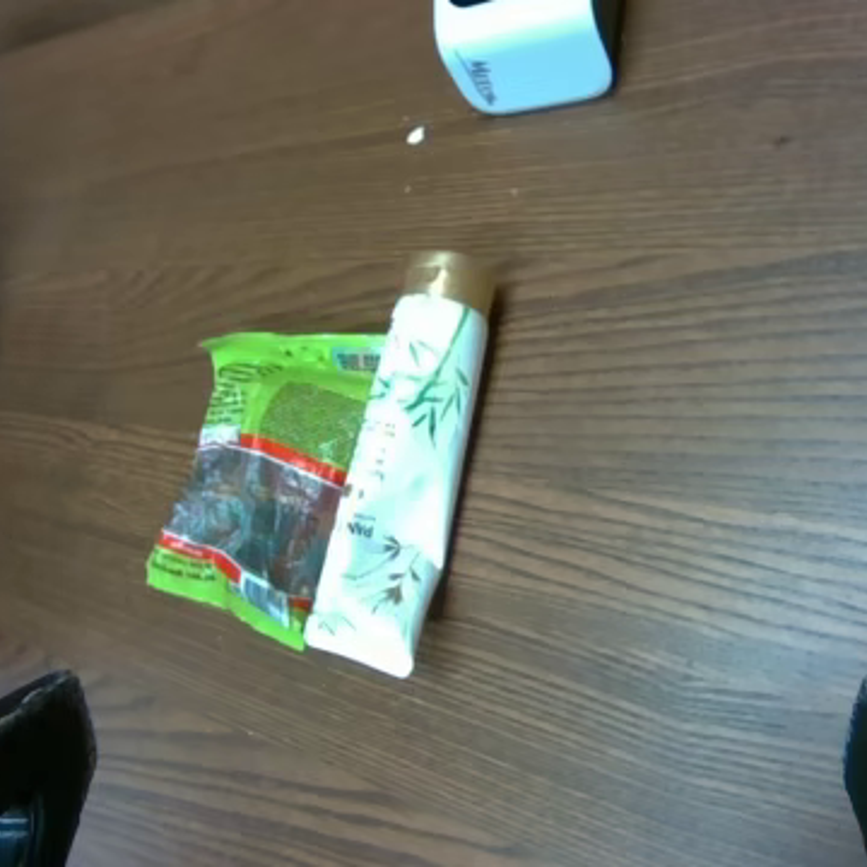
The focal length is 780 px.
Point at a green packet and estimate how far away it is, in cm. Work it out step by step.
Location: (239, 552)
Edge pixels: (222, 609), (295, 336)
Size in the image = √((295 − 222)² + (609 − 336)²) = 283 px
Actual size ≈ 16.2 cm
Depth = focal length × actual size / size in the image = 780 × 16.2 / 283 = 44.7 cm
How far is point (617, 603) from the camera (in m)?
0.353
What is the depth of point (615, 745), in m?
0.337
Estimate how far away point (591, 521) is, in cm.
36.9
